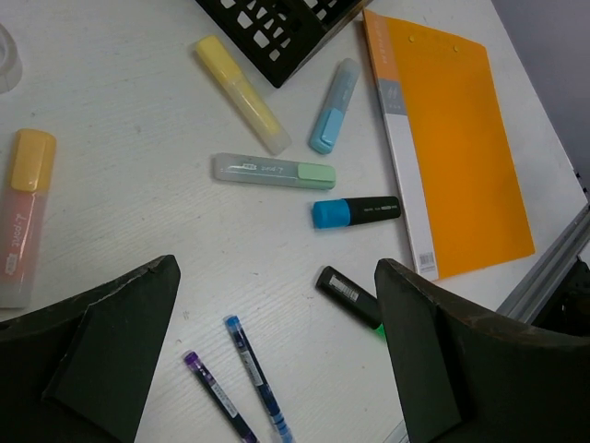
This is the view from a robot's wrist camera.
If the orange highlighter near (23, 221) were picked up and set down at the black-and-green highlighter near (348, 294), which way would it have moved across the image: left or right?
right

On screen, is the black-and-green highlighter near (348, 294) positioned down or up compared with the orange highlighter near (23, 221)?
down

